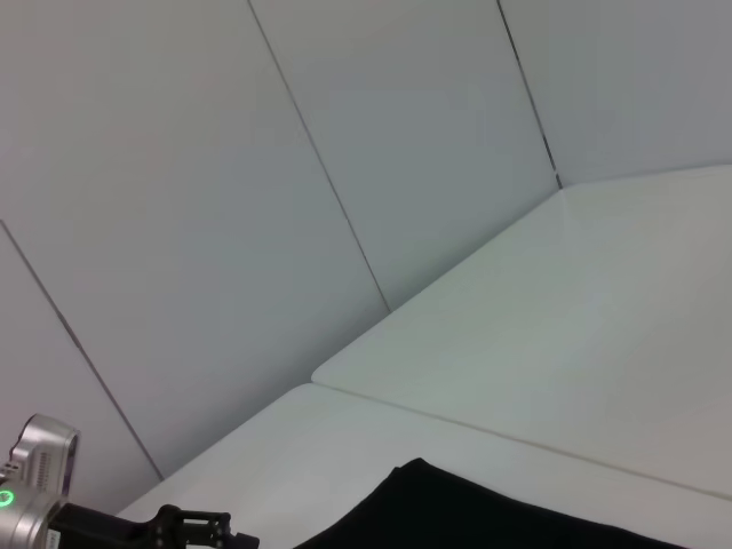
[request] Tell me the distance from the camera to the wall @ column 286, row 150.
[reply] 921 millimetres
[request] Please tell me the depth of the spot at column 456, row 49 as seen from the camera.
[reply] 1044 millimetres
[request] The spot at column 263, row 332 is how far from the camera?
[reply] 926 millimetres
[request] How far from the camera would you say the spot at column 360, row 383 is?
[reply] 817 millimetres
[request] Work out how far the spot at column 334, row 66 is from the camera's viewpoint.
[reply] 947 millimetres
